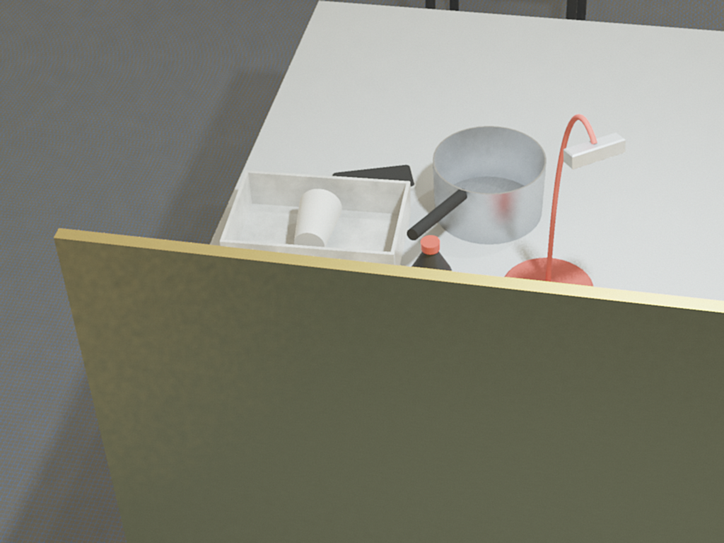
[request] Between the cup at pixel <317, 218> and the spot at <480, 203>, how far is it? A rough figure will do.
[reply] around 1 ft
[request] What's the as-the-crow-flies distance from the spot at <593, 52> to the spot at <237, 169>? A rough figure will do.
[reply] around 4 ft
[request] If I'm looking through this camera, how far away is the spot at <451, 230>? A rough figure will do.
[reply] around 8 ft
